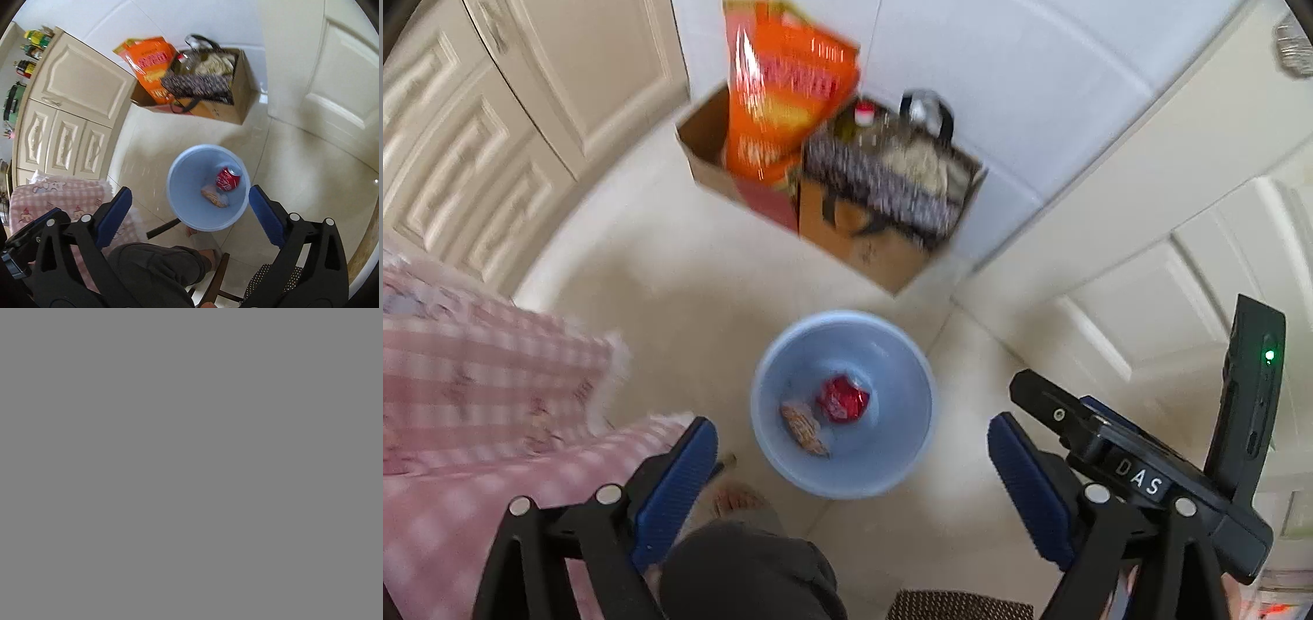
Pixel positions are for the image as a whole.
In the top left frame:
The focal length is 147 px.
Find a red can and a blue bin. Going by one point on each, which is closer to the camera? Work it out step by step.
Red can: pixel (227, 180), depth ≈ 56.6 cm
Blue bin: pixel (179, 165), depth ≈ 45.8 cm
Comparison: 45.8 < 56.6
Answer: blue bin
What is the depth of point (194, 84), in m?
0.44
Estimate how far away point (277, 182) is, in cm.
52.3
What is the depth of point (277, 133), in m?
0.56
